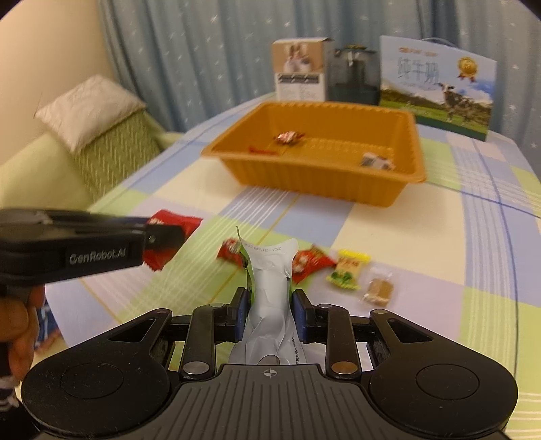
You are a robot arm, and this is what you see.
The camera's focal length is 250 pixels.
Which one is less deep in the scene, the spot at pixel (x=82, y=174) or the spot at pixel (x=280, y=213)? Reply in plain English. Going with the spot at pixel (x=280, y=213).
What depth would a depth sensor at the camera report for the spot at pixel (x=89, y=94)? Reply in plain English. The depth is 82.8 centimetres.
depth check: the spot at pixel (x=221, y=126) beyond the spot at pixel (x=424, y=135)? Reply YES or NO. YES.
